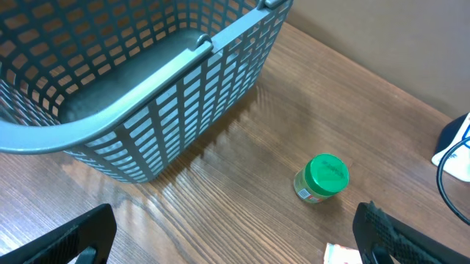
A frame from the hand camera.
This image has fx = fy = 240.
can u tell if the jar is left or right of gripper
The answer is right.
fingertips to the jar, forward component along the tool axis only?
23.3 cm from the fingertips.
